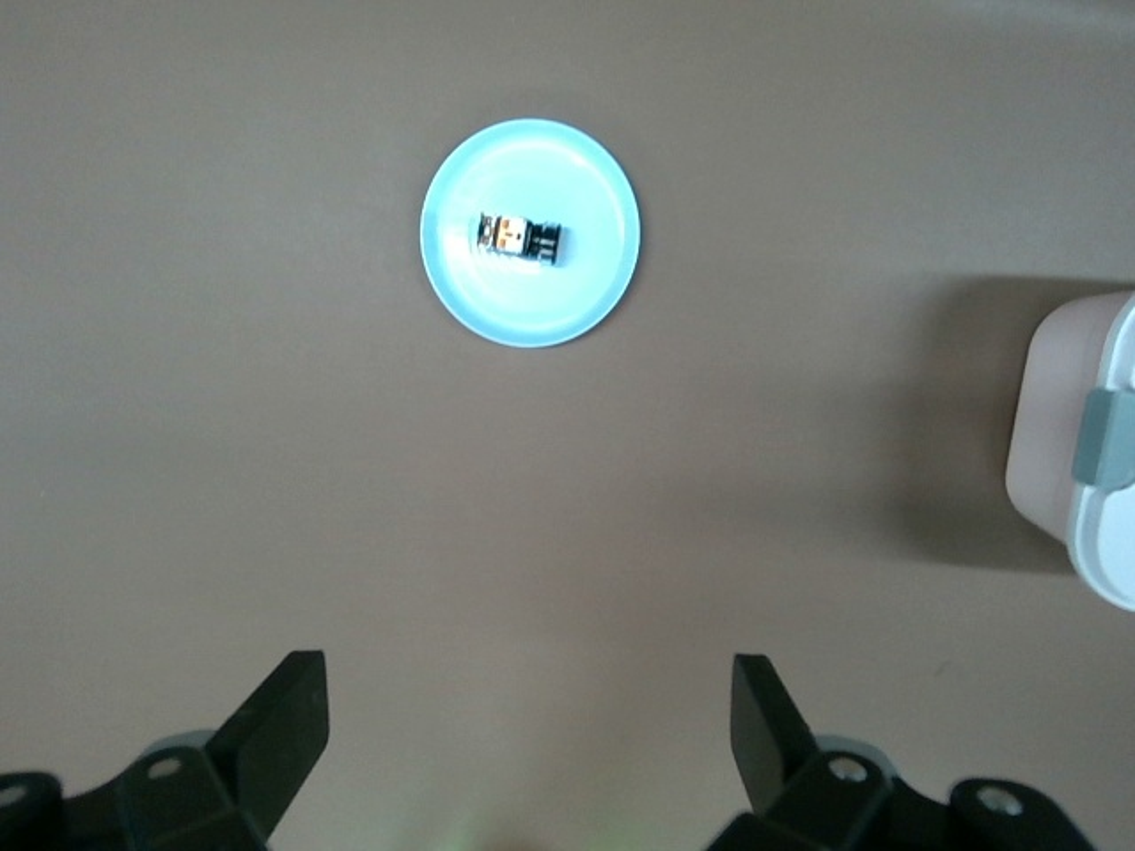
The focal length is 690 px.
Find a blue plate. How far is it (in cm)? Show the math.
Position in the image: (532, 305)
Edge pixels: (530, 119), (530, 346)
Apparent size = 346 - 119 = 227 px
True size: about 18.5 cm
Depth = focal length * true size / apparent size = 690 * 18.5 / 227 = 56.2 cm
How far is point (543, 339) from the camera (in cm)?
59.2
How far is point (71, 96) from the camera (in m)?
0.595
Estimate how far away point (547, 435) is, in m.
0.622
